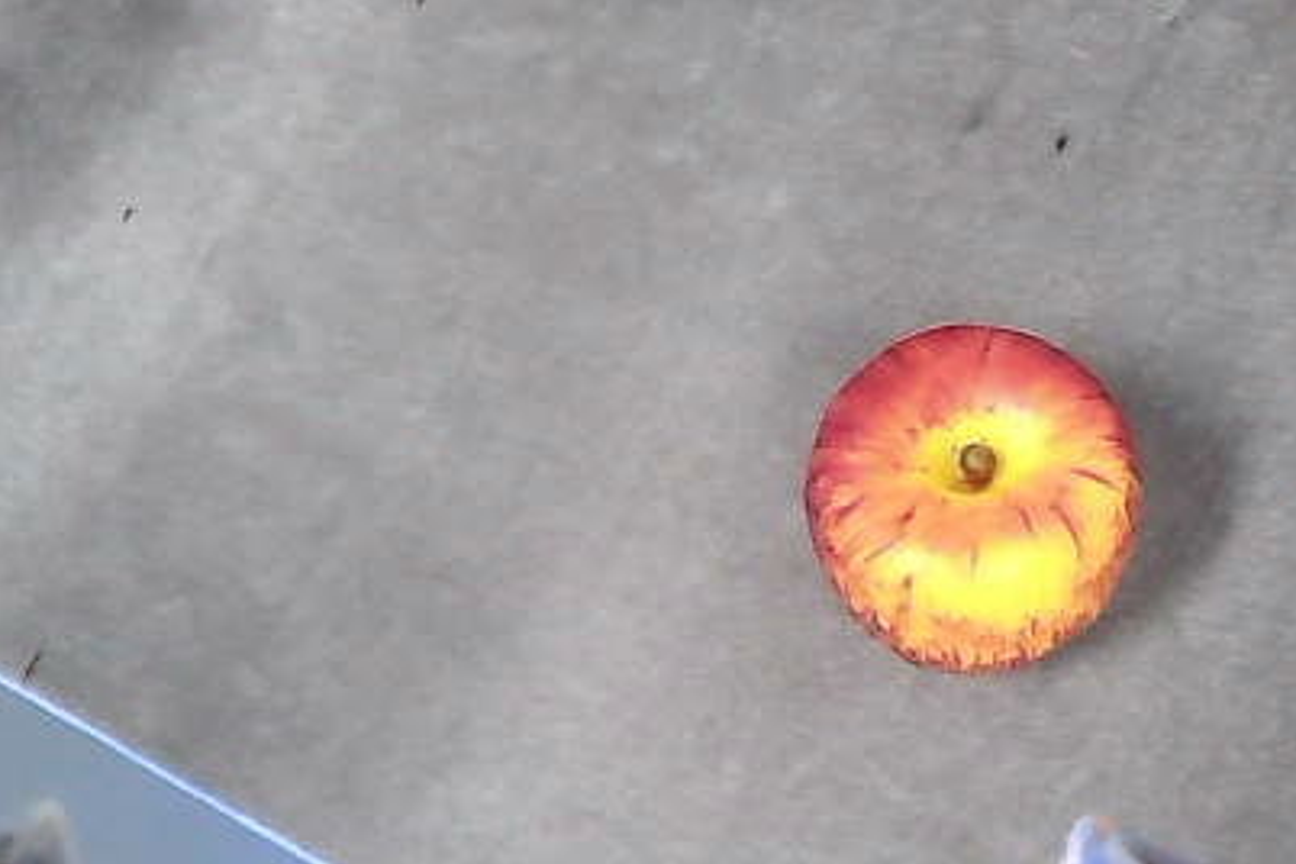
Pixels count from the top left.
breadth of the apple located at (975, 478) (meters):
0.066
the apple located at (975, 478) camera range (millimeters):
299
